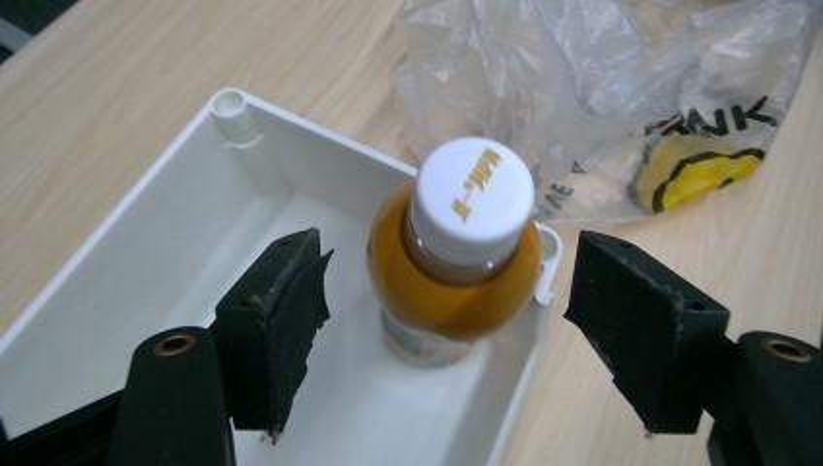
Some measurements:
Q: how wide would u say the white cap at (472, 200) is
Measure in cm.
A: It measures about 2.8 centimetres.
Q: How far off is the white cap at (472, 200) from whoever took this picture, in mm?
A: I'd say 101 millimetres.
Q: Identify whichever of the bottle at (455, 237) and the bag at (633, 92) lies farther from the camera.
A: That's the bag.
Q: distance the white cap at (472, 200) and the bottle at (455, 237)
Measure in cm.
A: That's roughly 1.0 centimetres.
